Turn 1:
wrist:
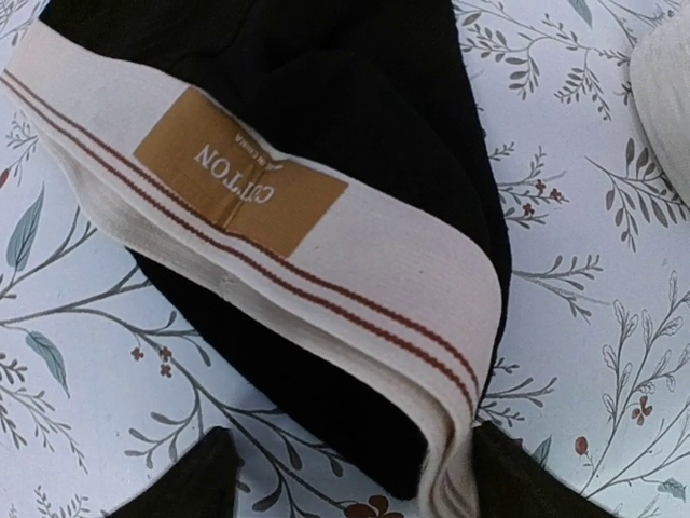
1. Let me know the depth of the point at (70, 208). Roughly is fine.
10 centimetres
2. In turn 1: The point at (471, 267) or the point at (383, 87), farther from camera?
the point at (383, 87)
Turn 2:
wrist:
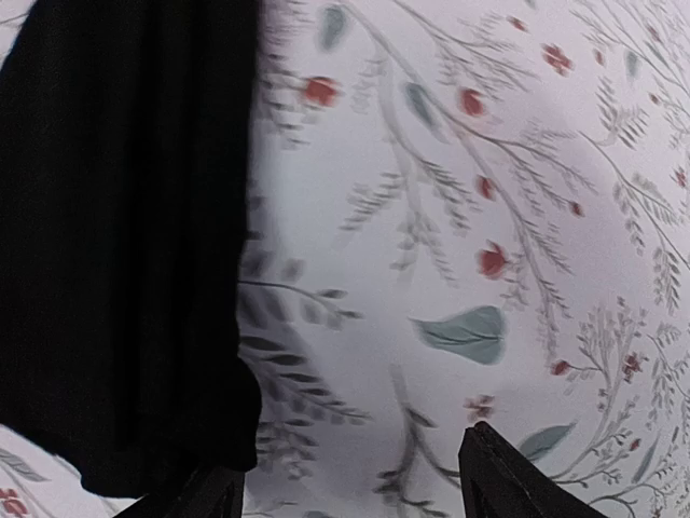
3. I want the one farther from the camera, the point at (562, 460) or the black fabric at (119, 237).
the point at (562, 460)
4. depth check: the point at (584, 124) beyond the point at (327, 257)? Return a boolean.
true
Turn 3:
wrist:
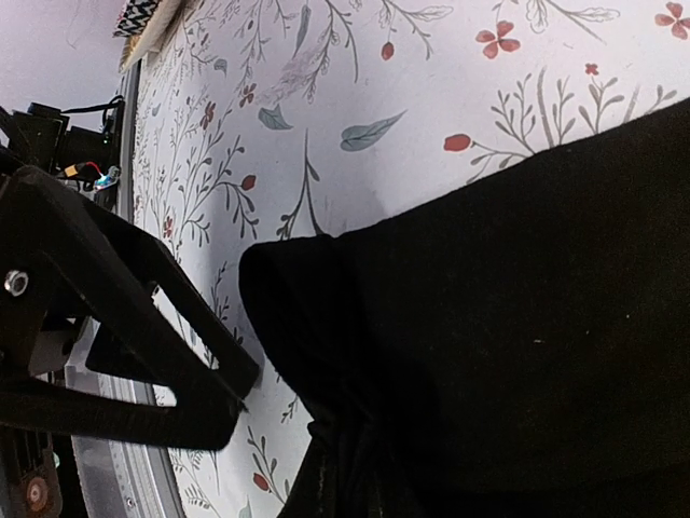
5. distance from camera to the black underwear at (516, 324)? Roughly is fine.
8 centimetres
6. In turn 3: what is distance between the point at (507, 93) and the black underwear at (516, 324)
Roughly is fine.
6 centimetres
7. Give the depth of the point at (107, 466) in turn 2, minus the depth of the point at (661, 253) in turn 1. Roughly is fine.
-3 centimetres
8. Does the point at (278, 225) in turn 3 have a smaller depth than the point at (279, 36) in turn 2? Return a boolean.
false
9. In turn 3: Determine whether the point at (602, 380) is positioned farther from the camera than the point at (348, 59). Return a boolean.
false
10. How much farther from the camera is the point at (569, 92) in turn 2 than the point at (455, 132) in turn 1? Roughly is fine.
2 centimetres
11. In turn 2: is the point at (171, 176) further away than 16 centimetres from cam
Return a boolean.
false
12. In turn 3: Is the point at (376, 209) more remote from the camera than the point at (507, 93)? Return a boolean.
true
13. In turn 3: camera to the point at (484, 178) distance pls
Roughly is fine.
9 centimetres
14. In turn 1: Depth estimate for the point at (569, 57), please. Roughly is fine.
12 centimetres
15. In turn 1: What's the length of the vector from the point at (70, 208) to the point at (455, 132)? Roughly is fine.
13 centimetres
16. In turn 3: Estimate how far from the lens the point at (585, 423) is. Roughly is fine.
6 centimetres
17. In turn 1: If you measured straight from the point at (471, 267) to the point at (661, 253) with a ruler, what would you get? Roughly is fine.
10 centimetres
